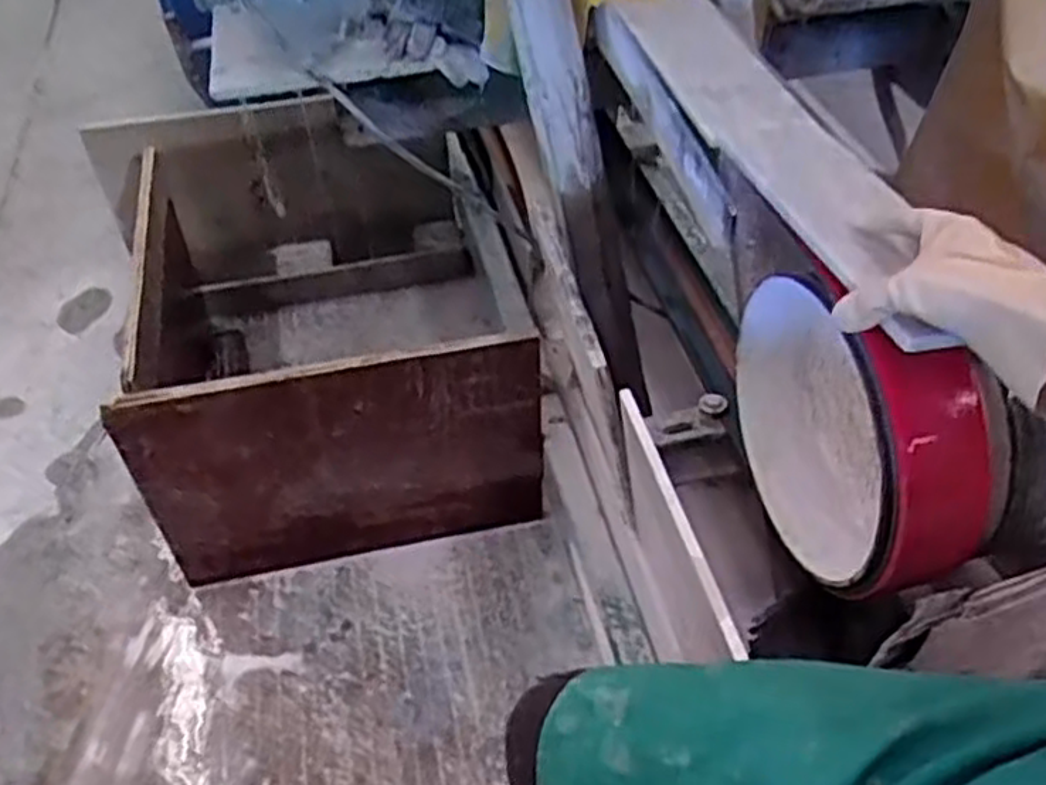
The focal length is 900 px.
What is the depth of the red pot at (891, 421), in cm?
76.0
